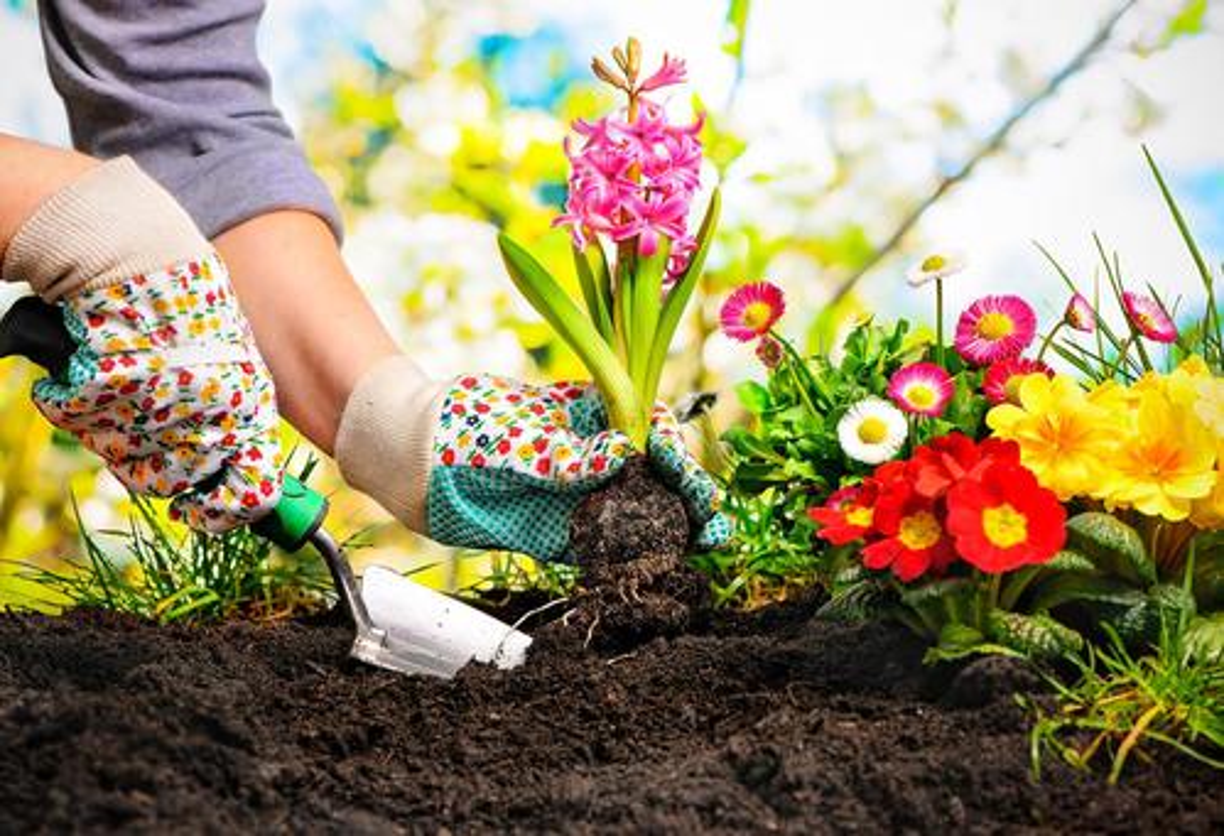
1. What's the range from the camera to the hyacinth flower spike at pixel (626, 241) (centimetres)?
Approximately 134.3 centimetres.
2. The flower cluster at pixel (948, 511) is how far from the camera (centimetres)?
Approximately 111.5 centimetres.
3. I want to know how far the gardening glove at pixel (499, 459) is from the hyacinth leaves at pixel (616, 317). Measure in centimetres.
Approximately 10.0 centimetres.
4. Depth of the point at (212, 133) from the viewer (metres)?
Approximately 1.463 metres.
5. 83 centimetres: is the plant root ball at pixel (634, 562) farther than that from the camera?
Yes.
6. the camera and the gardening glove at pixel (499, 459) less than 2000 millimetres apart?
Yes.
